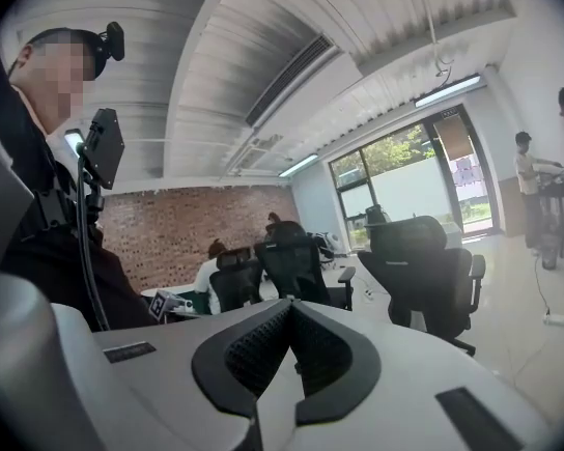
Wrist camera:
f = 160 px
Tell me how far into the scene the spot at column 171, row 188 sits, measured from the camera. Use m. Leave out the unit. 3.97
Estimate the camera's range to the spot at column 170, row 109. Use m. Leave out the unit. 1.79
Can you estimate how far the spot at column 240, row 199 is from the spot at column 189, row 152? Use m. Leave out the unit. 2.31
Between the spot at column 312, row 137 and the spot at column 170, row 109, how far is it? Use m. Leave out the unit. 3.79
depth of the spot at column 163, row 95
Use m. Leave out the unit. 1.66
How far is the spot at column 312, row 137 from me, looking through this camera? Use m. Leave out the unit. 4.32
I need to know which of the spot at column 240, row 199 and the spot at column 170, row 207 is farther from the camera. spot at column 240, row 199
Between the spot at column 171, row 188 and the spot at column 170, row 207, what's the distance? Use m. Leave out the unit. 0.60
